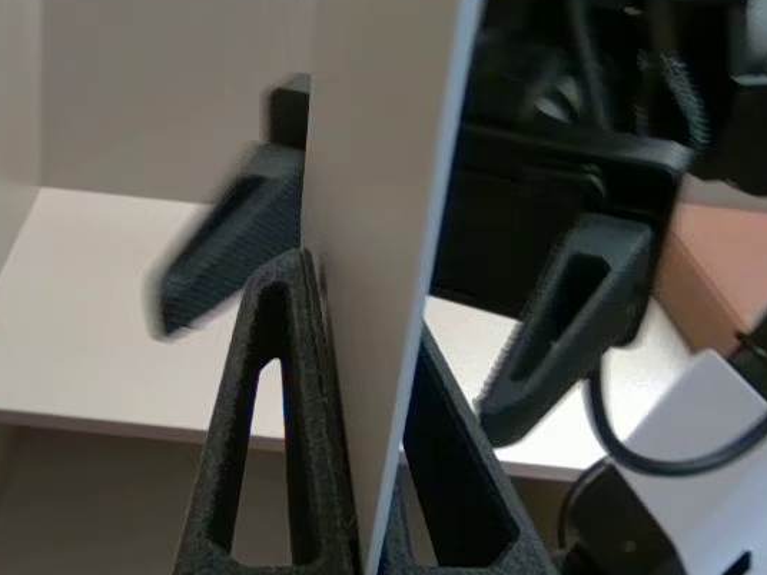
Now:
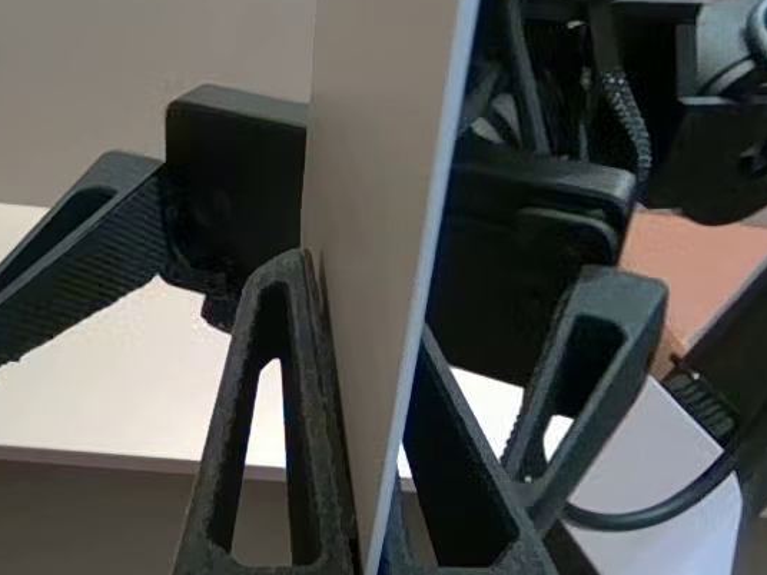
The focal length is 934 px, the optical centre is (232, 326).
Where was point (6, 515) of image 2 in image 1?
[86, 491]
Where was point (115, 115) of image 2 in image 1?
[199, 109]
